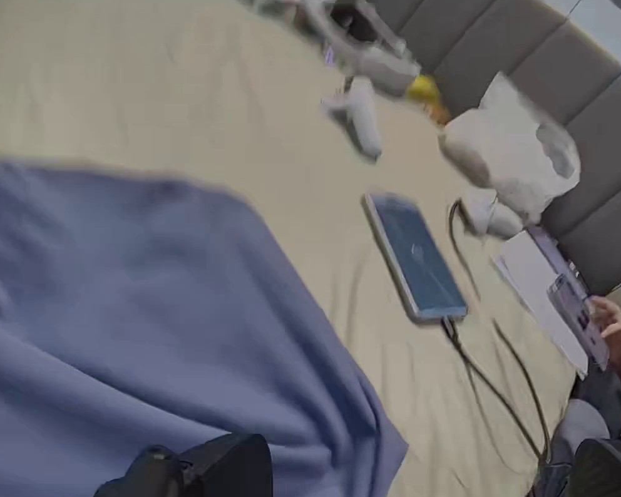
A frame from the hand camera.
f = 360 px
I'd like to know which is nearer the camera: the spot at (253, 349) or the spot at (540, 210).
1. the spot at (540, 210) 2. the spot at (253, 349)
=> 2
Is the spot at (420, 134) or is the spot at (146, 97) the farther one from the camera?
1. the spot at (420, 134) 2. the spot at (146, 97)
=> 1
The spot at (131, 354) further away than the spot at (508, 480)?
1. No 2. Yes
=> 1
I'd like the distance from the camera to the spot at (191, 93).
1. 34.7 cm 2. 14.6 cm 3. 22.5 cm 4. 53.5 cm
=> 1
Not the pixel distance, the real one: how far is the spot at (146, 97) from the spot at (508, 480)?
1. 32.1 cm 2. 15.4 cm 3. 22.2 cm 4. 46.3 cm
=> 4
